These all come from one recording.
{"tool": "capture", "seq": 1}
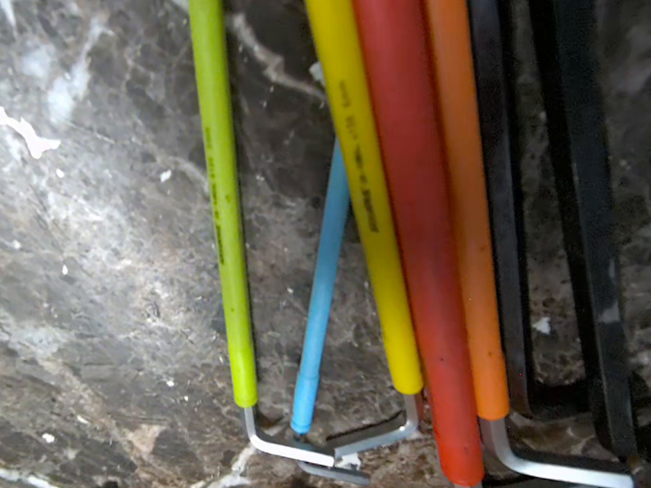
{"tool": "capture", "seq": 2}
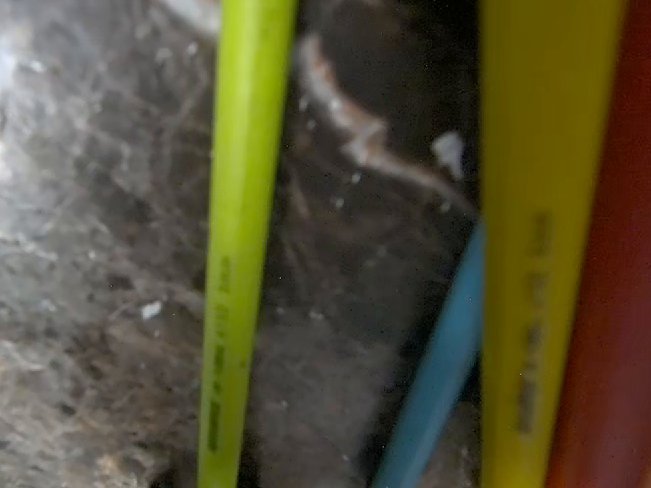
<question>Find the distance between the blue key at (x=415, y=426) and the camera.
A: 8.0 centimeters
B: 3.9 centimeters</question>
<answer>A: 8.0 centimeters</answer>
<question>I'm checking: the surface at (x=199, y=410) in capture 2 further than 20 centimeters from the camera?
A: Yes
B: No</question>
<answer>B: No</answer>
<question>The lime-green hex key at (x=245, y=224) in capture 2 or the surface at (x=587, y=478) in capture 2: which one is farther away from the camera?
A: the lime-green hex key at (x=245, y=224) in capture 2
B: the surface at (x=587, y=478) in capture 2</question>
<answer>B: the surface at (x=587, y=478) in capture 2</answer>
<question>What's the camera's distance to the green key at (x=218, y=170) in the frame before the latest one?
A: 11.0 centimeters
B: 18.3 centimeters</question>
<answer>A: 11.0 centimeters</answer>
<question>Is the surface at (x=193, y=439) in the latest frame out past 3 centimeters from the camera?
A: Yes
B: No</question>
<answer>A: Yes</answer>
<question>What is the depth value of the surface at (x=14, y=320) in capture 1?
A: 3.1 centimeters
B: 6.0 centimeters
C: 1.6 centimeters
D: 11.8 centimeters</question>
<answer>D: 11.8 centimeters</answer>
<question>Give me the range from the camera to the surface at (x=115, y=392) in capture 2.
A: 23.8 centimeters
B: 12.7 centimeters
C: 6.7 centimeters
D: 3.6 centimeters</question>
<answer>C: 6.7 centimeters</answer>
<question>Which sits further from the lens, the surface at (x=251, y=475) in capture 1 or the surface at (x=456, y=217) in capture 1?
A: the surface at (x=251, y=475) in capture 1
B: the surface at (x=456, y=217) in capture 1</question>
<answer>A: the surface at (x=251, y=475) in capture 1</answer>
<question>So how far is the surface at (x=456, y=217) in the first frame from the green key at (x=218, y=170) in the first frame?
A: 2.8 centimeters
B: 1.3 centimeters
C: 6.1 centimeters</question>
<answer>C: 6.1 centimeters</answer>
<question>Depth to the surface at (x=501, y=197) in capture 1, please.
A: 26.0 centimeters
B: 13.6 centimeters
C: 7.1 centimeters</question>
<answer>B: 13.6 centimeters</answer>
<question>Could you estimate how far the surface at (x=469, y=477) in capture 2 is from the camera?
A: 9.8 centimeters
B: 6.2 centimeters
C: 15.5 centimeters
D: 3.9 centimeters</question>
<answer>A: 9.8 centimeters</answer>
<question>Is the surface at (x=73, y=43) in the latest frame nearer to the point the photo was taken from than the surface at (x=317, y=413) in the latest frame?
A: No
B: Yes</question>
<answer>B: Yes</answer>
